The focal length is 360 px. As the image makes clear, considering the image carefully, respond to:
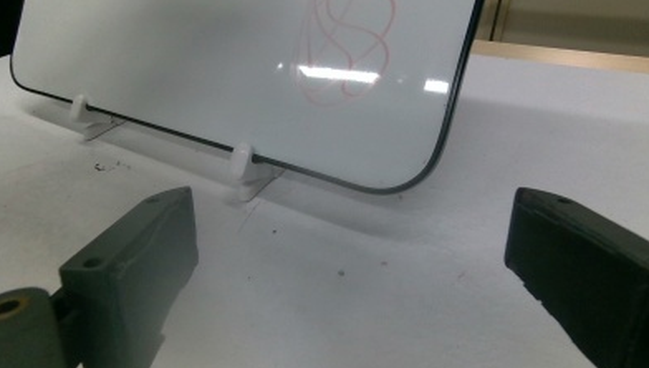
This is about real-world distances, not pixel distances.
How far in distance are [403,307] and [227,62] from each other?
0.562 feet

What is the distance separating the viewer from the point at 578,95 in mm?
291

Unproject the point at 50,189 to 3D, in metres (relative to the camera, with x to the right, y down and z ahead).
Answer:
(-0.190, 0.004, 0.242)

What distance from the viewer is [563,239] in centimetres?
7.8

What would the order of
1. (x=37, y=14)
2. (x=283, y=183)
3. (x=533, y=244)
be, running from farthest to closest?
(x=37, y=14)
(x=283, y=183)
(x=533, y=244)

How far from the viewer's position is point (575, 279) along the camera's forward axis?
0.076m

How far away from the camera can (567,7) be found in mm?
1163

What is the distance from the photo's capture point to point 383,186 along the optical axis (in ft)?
0.589

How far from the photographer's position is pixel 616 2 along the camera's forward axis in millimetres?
1105

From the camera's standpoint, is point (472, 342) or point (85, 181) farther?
point (85, 181)

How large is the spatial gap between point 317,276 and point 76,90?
9.91 inches

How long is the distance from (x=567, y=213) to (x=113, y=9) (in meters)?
0.316

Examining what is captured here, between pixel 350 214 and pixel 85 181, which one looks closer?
pixel 350 214

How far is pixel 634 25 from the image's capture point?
112.2 centimetres

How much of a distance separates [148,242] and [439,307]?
133 millimetres

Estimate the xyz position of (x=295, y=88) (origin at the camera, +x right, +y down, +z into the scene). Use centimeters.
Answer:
(-1.6, -5.3, 20.0)

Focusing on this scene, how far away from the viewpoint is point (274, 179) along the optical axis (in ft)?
0.772

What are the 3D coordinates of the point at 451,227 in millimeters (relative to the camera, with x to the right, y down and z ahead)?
(68, 24, 195)

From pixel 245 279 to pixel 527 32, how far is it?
143.3 cm

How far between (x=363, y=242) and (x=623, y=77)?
287 mm

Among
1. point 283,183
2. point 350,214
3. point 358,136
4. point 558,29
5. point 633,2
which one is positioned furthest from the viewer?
point 558,29

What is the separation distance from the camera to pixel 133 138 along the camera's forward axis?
0.285 metres

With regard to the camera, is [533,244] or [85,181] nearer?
[533,244]
